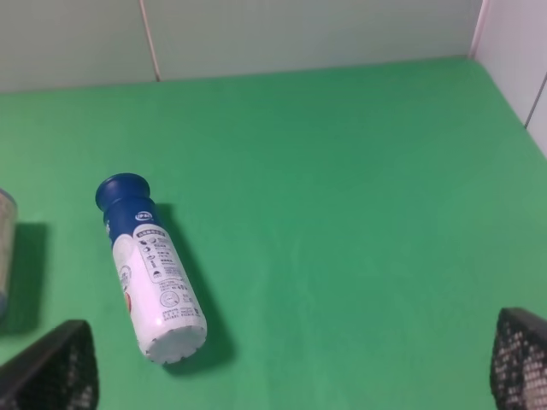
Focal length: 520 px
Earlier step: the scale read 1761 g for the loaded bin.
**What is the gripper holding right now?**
Nothing that can be seen.

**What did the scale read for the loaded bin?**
1761 g

**With respect to the gripper, is the blue-capped bottle at (151, 271) located on the left or on the right?**
left

**How far forward along the gripper's pointing direction does the blue-capped bottle at (151, 271) sit relative to the gripper's fingertips?**
24.9 cm

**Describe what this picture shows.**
A white bottle with a blue top lies on a green surface with pale walls behind it, a partly visible object sits at the left edge, and dark gripper tips show in the bottom corners.

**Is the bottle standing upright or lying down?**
The bottle is lying on its side.

